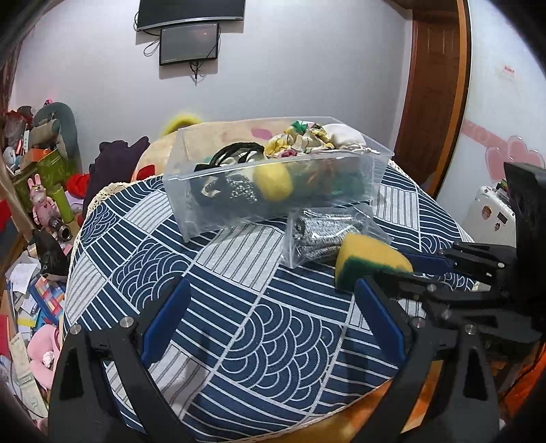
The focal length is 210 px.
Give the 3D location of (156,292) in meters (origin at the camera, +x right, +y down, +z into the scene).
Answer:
(-0.105, 0.065, 0.160)

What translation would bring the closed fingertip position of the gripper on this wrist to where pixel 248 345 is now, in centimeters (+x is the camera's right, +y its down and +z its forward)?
(-1.7, 5.6, 0.1)

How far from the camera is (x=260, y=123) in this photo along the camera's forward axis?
0.30 meters

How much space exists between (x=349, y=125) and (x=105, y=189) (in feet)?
6.47

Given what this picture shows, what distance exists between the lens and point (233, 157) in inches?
10.48

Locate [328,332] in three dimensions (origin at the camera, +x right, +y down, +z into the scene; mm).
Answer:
(41, 83, 136)

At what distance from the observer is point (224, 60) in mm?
1106

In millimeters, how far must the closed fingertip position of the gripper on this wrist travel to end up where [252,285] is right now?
49

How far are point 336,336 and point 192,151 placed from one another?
30.2 cm

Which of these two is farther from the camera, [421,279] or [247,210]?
[247,210]

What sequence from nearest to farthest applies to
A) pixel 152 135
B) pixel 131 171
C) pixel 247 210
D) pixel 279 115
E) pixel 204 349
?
1. pixel 204 349
2. pixel 247 210
3. pixel 131 171
4. pixel 152 135
5. pixel 279 115

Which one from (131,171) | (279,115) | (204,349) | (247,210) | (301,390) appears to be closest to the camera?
(301,390)

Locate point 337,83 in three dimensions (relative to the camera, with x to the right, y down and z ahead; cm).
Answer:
(54.4, -116.3, 144.5)

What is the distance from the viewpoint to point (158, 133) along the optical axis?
1267 millimetres

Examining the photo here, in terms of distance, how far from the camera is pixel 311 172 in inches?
7.88

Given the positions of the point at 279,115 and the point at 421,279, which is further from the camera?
the point at 279,115

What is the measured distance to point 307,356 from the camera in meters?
0.12

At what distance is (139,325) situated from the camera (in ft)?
0.20

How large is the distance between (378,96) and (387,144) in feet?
2.03

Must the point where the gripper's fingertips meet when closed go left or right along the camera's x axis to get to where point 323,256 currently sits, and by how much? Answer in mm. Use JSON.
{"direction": "right", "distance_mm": 43}

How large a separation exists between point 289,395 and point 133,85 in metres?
1.67

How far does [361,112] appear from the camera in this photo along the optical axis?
5.548 feet

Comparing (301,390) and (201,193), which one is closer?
(301,390)

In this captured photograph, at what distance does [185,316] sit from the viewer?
0.15 meters

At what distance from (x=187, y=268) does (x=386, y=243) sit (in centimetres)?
18.3

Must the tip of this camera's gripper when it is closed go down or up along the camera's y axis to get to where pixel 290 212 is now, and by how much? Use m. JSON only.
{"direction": "up", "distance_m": 0.043}

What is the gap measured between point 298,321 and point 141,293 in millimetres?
142
